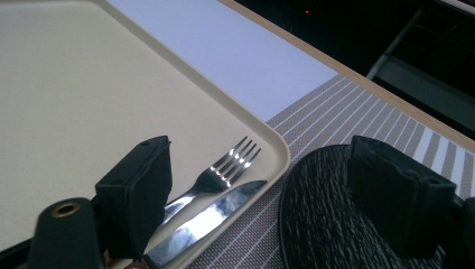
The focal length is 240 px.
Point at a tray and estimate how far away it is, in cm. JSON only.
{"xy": [101, 92], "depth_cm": 23.6}
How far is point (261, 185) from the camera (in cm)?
20.3
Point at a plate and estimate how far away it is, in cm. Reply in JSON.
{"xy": [331, 239], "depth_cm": 17.9}
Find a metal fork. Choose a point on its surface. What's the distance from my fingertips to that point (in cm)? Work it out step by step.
Where the fingertips would meet: at (256, 148), depth ≈ 11.2 cm
Metal fork: at (216, 178), depth ≈ 19.9 cm
Ahead = object depth - fingertip depth = 19.9 - 11.2 = 8.7 cm
Right of the fingertips ≈ -2.5 cm
Down from the fingertips ≈ 3.0 cm
Distance = √(ahead² + right² + down²) = √(8.7² + (-2.5)² + 3.0²) = 9.5 cm
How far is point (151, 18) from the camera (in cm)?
37.6
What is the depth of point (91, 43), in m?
0.29
